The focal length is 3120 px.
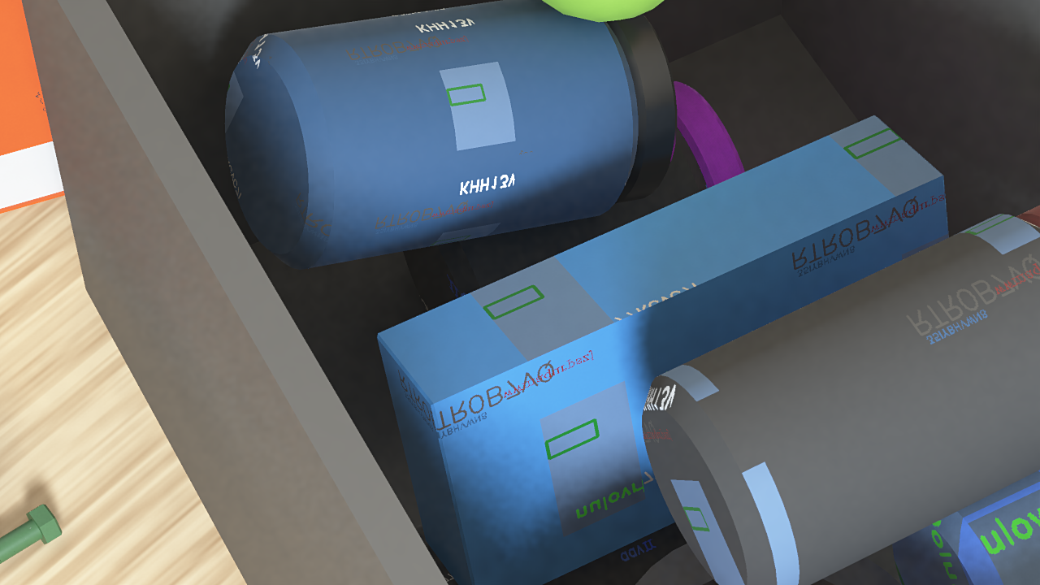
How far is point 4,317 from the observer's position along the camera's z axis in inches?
44.72

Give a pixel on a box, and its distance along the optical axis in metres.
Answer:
(612, 318), 0.935 metres

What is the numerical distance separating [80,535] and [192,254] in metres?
0.22

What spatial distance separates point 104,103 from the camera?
0.94 meters

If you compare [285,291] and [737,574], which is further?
[285,291]

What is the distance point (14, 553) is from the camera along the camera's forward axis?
3.529ft

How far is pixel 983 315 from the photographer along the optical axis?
0.87 m

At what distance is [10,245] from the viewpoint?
1153 mm

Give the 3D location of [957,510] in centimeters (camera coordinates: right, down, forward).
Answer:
(12.5, 6.2, 89.4)

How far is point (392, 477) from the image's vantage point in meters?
1.09

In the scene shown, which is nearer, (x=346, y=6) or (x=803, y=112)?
(x=346, y=6)

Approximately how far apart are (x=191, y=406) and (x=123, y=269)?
0.171ft

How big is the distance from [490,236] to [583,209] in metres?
0.05

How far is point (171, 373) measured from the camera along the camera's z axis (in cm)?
103.4

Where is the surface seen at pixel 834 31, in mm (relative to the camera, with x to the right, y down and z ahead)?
(117, -97, 1164)

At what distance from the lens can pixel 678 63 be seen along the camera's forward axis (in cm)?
119.4

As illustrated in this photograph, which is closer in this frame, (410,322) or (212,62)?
(410,322)

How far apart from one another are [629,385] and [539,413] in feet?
0.10
